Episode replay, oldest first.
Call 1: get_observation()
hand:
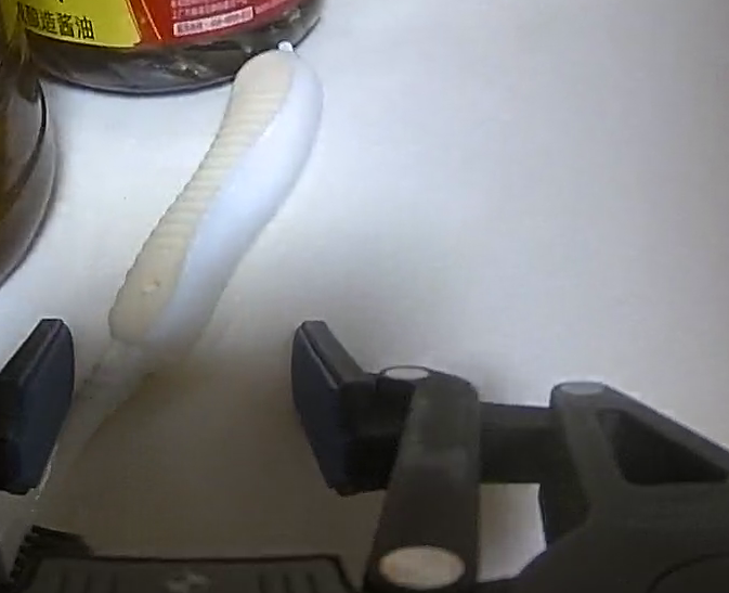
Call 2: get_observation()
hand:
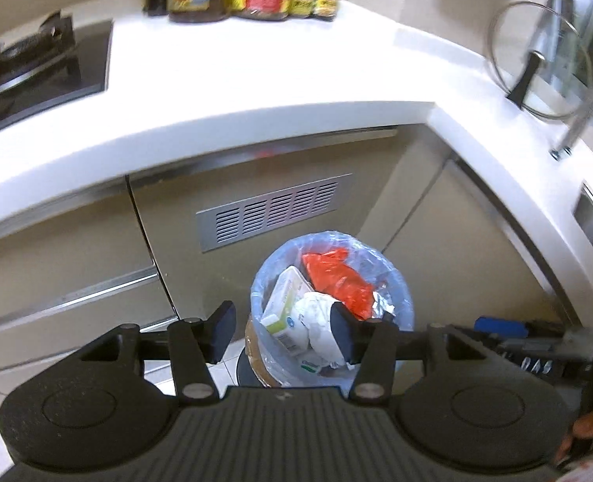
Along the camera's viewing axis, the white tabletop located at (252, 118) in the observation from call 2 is 247 millimetres out.
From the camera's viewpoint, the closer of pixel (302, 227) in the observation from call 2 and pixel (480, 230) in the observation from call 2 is pixel (480, 230) in the observation from call 2.
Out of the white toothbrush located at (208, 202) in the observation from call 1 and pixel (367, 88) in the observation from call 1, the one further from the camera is pixel (367, 88) in the observation from call 1.
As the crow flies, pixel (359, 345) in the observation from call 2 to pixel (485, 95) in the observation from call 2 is 632 millimetres.
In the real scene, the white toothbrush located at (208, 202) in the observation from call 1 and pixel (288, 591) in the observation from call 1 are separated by 140 millimetres, point to point.
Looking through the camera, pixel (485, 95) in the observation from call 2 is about 471 millimetres away.
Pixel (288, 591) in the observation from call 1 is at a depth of 65 millimetres.
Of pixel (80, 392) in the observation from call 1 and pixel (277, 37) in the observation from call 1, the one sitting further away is pixel (277, 37) in the observation from call 1.
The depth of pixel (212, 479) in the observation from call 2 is 36 millimetres.
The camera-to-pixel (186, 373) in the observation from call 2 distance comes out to 67 millimetres.
